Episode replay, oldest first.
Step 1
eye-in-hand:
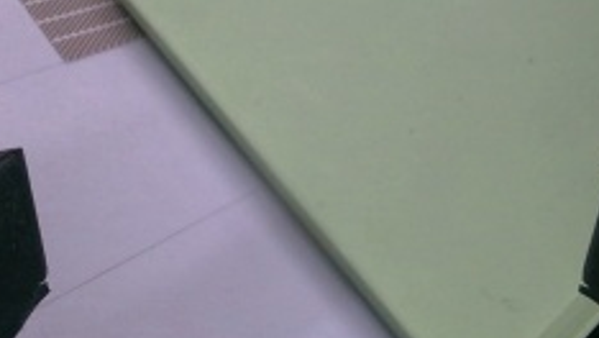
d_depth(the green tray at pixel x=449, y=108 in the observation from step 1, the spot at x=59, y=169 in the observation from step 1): 0.072 metres.
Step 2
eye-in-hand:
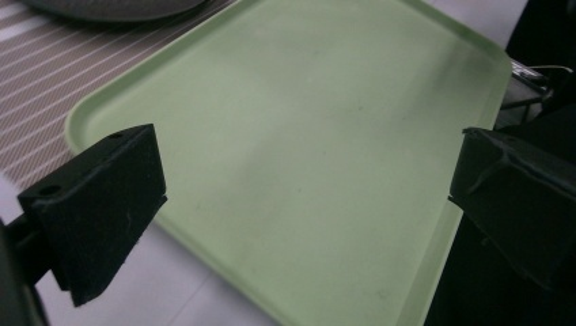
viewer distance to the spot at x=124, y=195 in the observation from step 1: 0.204 metres.
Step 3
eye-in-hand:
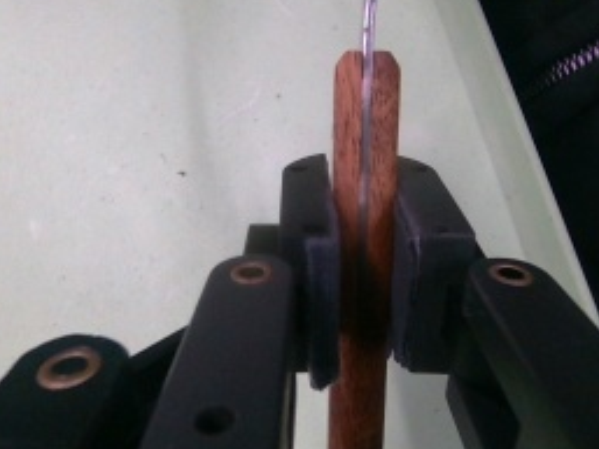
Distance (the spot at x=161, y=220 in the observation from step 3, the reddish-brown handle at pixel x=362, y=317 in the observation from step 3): 0.096 metres.
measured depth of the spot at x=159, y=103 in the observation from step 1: 0.234 metres.
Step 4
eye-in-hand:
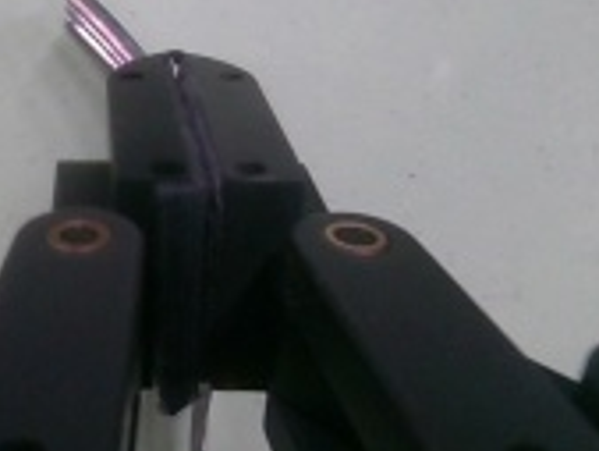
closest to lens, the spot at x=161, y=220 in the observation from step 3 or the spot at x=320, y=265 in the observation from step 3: The spot at x=320, y=265 in the observation from step 3.
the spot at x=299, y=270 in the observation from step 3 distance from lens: 0.080 metres.
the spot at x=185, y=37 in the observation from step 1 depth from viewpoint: 0.255 metres.
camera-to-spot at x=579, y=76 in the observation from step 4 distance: 0.166 metres.
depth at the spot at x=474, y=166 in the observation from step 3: 0.163 metres.
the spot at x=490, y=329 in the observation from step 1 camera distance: 0.210 metres.
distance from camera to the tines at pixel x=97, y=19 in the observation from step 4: 0.123 metres.
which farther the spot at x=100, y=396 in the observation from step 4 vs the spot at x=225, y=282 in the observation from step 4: The spot at x=225, y=282 in the observation from step 4.
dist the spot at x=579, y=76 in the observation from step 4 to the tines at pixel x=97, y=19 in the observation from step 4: 0.097 metres.
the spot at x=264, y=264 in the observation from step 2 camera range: 0.186 metres.
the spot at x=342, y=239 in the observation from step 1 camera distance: 0.215 metres.
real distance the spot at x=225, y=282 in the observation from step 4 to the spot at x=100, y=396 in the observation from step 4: 0.031 metres.
